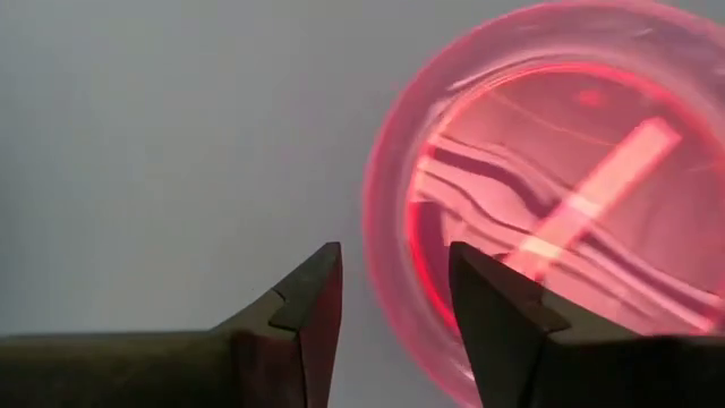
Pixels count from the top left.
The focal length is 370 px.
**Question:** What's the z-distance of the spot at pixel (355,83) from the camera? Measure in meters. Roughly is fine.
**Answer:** 0.16

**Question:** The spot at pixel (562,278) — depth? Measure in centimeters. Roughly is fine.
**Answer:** 16

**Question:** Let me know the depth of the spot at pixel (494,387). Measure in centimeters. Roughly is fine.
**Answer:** 8

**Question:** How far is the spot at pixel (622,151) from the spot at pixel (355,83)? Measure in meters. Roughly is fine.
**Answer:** 0.12

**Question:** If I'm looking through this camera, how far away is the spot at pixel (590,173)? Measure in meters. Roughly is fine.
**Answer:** 0.16

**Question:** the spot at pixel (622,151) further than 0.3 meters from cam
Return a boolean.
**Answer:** False

